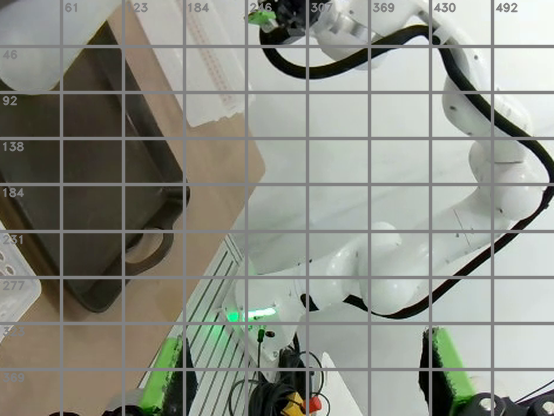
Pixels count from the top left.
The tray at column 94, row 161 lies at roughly 45.4 centimeters from the camera.
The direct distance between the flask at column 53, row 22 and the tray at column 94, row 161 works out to 17.6 centimeters.
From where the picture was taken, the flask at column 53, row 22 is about 31.8 centimeters away.
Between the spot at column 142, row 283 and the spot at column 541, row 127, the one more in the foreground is the spot at column 142, row 283.
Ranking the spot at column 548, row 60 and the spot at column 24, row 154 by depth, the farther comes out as the spot at column 548, row 60.
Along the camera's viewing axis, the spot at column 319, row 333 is 194.9 centimeters out.
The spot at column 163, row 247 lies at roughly 47.8 centimeters from the camera.
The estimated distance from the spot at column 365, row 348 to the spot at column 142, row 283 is 168.6 centimeters.
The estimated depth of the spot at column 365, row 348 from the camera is 194.0 centimeters.
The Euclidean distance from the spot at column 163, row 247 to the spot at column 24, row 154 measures 19.1 centimeters.
